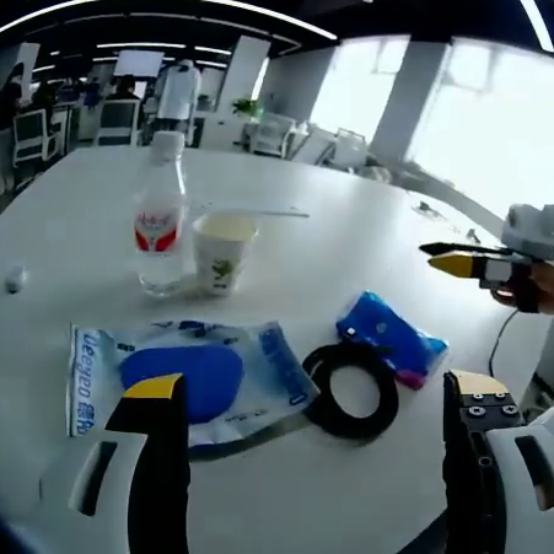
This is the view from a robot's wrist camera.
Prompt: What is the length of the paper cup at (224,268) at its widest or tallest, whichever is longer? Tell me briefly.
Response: The estimate for the length of the paper cup at (224,268) is 9.6 cm.

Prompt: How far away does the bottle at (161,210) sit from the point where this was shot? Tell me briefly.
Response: The z-distance from the camera to the bottle at (161,210) is 20.6 cm.

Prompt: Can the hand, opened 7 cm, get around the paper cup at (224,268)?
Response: Yep.

